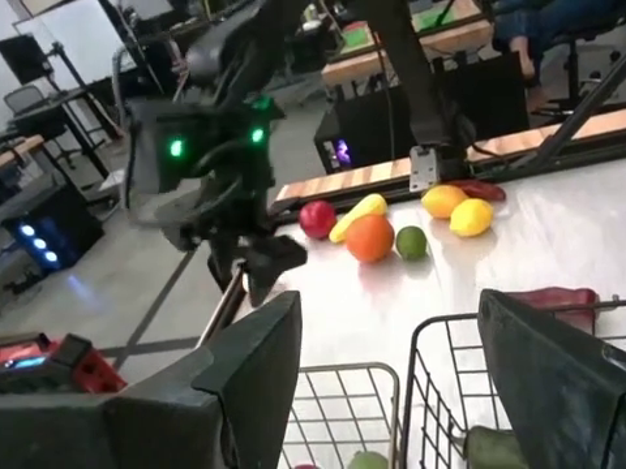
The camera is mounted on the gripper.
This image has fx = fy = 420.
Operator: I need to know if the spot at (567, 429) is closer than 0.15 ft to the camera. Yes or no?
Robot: no
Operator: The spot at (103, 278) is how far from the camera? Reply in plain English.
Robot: It's 10.0 ft away.
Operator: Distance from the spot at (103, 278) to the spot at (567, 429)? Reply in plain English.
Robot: That's roughly 10.9 ft.
